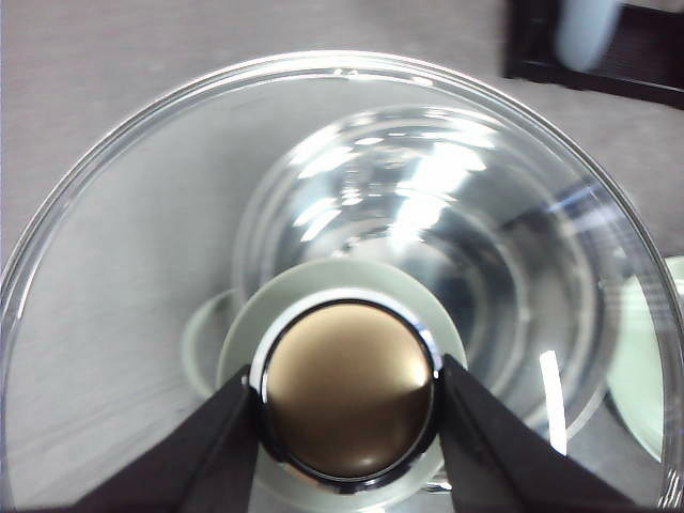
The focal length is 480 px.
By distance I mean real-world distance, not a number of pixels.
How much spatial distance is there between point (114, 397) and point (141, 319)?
0.065 m

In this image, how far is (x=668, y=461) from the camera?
170mm

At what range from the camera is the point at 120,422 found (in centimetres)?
38.8

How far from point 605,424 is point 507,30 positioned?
1.398ft

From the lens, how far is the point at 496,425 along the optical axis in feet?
0.295

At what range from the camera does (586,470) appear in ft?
0.250

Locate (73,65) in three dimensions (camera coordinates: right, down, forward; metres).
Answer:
(-0.284, -0.191, 0.489)

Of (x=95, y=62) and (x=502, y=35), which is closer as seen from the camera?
(x=95, y=62)

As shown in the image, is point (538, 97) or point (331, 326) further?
point (538, 97)

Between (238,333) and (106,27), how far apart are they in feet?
1.685

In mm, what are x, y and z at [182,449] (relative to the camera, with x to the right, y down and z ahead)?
(-29, 33, 83)

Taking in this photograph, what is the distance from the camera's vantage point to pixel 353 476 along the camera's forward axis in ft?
0.348

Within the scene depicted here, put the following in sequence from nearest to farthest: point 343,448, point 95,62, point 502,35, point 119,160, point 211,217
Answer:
1. point 343,448
2. point 119,160
3. point 211,217
4. point 95,62
5. point 502,35

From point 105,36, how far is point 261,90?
16.86 inches

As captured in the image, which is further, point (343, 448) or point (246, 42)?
point (246, 42)

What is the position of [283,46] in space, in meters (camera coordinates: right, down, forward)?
(-0.077, -0.224, 0.521)

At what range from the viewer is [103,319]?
41.3 cm

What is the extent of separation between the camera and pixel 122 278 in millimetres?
426

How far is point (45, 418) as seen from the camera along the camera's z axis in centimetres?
38.5

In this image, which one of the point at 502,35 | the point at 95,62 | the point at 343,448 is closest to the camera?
the point at 343,448

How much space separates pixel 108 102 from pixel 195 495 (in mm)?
498

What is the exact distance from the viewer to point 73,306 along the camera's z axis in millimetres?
414

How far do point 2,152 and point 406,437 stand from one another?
0.504 meters
